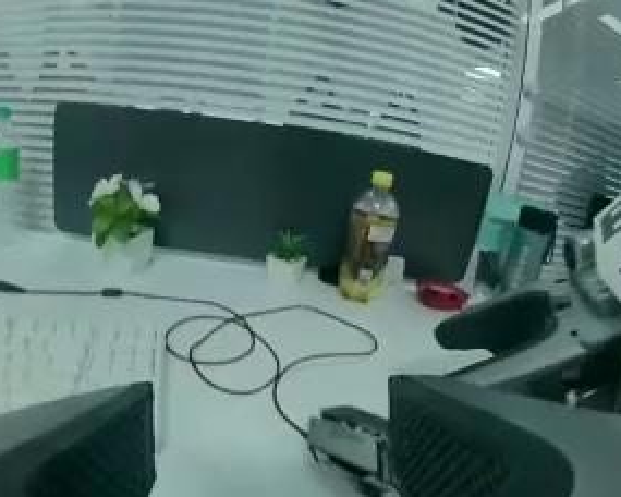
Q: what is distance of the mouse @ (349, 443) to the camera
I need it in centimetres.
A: 23 cm
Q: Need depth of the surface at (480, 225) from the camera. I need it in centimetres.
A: 61 cm
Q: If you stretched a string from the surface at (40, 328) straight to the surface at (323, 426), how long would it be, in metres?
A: 0.27 m
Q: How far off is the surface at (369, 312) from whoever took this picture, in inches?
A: 20 in
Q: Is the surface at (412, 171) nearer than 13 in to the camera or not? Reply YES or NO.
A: NO
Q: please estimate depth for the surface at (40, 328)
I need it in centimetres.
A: 24 cm
